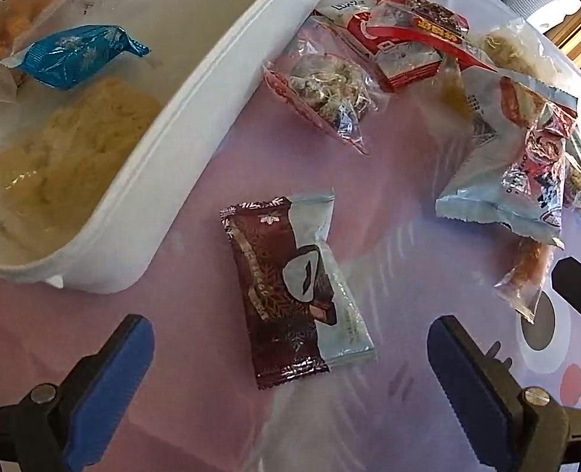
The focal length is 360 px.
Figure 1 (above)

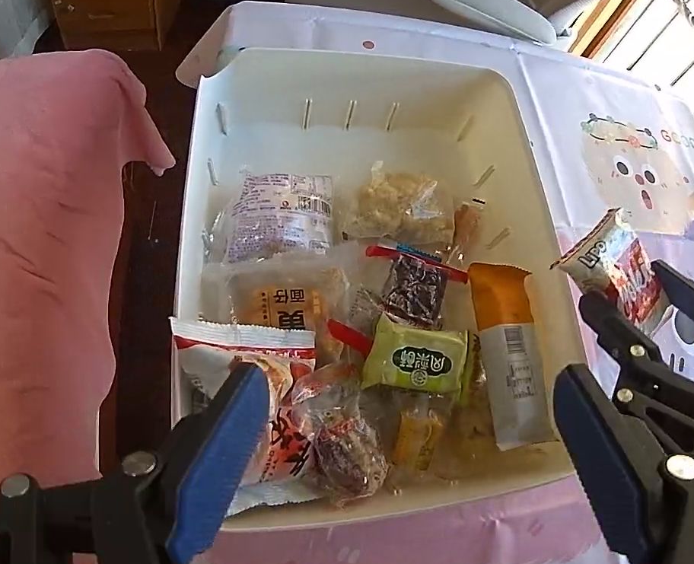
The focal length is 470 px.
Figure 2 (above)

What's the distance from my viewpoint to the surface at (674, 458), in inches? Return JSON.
{"value_in": 2.7}
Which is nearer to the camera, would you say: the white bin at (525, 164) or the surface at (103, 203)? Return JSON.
{"value": "white bin at (525, 164)"}
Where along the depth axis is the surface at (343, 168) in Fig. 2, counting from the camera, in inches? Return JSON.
{"value_in": 15.4}
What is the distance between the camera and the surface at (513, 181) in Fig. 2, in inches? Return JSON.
{"value_in": 13.5}
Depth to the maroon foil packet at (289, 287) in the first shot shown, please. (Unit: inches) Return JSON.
{"value_in": 5.9}
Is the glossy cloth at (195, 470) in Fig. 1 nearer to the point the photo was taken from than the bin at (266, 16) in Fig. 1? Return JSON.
{"value": false}
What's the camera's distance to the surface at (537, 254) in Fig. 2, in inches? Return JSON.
{"value_in": 12.5}
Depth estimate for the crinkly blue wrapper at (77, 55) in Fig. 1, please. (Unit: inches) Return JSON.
{"value_in": 5.4}
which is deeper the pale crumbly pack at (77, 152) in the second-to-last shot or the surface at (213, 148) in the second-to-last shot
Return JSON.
{"value": "surface at (213, 148) in the second-to-last shot"}
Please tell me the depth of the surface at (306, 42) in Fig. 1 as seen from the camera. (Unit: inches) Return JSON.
{"value_in": 7.3}
